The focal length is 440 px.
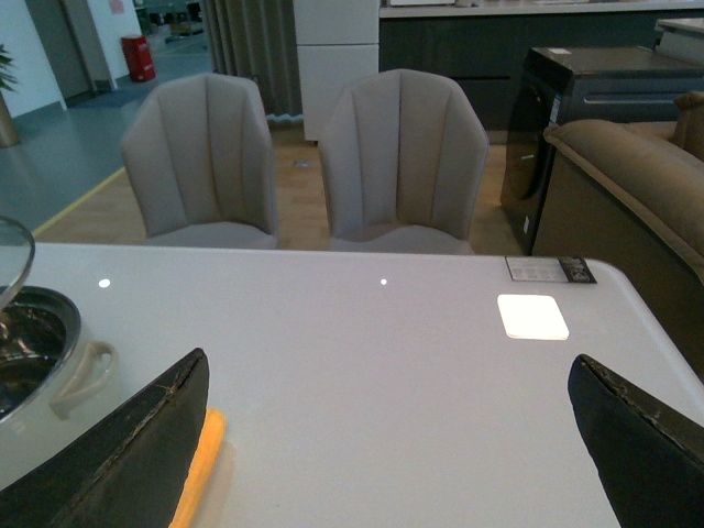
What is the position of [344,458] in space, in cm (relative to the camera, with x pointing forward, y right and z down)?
(46.3, -0.8, 20.0)

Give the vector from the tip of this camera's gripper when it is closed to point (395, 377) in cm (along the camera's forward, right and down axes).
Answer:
(46.1, 4.8, 11.7)

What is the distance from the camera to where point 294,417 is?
0.505 metres

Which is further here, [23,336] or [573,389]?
[23,336]

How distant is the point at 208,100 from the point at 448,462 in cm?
113.4

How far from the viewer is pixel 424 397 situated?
53.3 centimetres

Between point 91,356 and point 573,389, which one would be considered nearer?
point 573,389

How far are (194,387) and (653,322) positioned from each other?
74.2cm

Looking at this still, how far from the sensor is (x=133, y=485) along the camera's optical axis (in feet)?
0.235

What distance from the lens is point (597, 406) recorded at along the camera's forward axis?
0.292ft

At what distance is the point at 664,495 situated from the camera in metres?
0.074

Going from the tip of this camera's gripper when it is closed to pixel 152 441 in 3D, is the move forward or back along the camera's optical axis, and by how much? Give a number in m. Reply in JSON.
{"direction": "back", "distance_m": 0.025}

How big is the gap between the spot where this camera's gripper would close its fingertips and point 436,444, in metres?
0.421

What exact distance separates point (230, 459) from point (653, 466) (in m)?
0.454

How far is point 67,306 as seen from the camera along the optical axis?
0.436 metres

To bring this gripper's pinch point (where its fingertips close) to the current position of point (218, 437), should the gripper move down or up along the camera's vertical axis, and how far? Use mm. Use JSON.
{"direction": "down", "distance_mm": 151}

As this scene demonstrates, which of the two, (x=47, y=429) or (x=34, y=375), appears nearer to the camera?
(x=47, y=429)

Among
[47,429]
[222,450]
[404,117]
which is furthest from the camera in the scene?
[404,117]

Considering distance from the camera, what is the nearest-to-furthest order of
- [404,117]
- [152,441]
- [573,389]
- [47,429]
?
1. [152,441]
2. [573,389]
3. [47,429]
4. [404,117]

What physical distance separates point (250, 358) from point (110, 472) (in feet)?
1.783

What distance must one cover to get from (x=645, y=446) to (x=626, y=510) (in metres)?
0.015

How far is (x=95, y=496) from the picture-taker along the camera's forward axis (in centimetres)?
6.3

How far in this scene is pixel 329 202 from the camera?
1.275 m

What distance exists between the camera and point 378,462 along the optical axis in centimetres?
46.0

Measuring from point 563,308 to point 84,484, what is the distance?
71.5 centimetres

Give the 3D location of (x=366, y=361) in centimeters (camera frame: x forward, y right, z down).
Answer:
(58.7, 2.0, 12.3)

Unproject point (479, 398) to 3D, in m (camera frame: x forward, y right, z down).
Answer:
(0.531, 0.154, 0.158)
